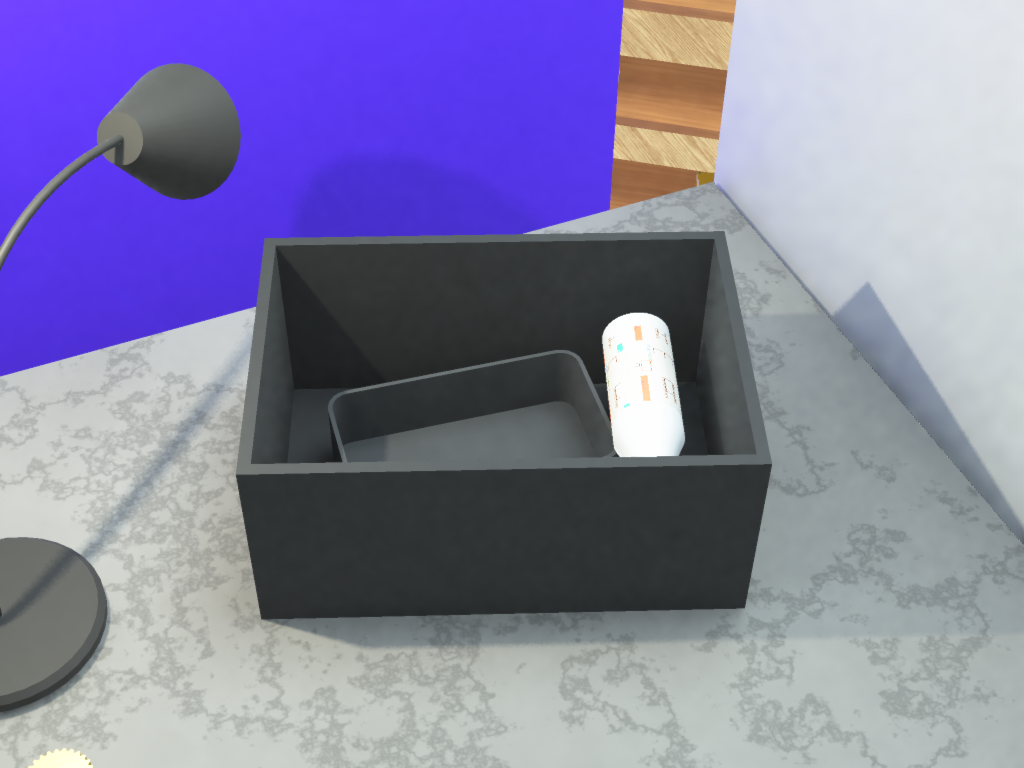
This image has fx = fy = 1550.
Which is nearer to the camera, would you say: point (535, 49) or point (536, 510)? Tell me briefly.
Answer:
Point (536, 510), by the look of it.
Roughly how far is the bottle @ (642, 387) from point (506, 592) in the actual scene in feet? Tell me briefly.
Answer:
Straight line: 0.6ft.
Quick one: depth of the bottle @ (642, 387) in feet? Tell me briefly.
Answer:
Looks like 4.1ft.
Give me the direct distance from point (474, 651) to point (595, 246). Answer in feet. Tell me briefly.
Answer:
Best guess: 1.1ft.
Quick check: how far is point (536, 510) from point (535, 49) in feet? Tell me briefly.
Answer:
roughly 2.4ft
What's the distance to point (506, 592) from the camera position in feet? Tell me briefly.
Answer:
It's roughly 3.9ft from the lens.
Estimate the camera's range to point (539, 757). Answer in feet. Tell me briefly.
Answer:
About 3.7ft.
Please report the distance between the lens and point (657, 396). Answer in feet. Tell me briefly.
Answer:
4.0ft from the camera.
